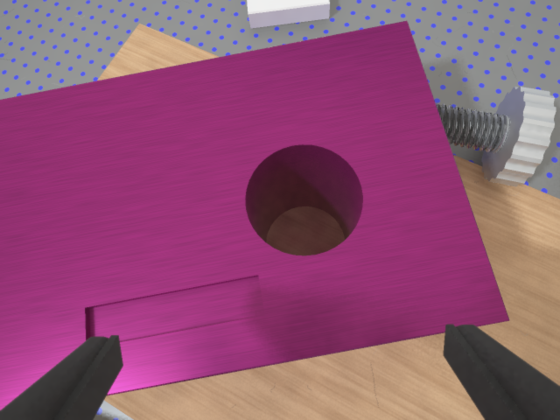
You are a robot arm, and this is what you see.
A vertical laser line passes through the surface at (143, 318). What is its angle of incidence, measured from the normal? 0 deg
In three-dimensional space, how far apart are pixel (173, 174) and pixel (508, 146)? 154 mm
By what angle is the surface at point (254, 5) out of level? 0 deg
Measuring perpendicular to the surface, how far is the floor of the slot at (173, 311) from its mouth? 3 mm
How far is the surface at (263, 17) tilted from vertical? 0 deg
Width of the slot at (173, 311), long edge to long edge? 14 mm
